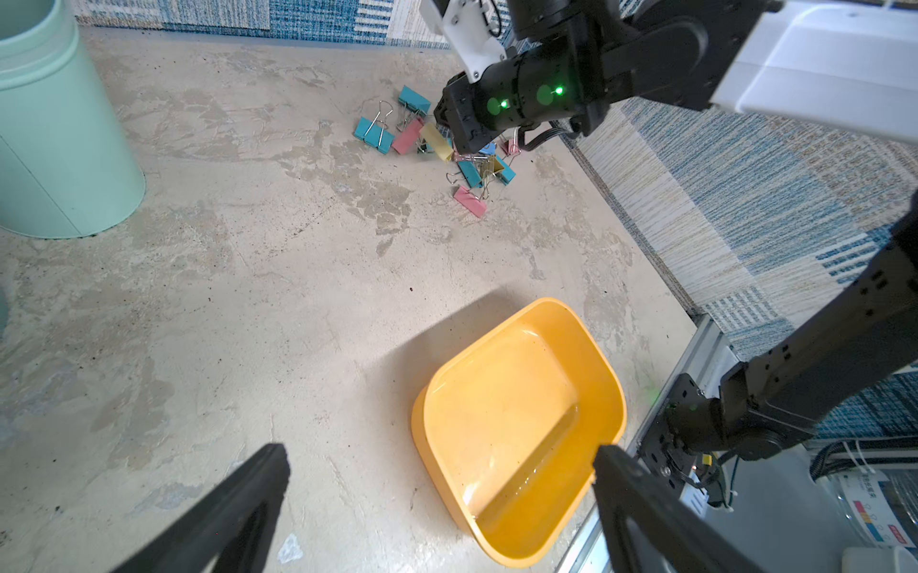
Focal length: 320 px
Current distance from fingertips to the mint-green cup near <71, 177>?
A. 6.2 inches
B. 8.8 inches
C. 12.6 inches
C.
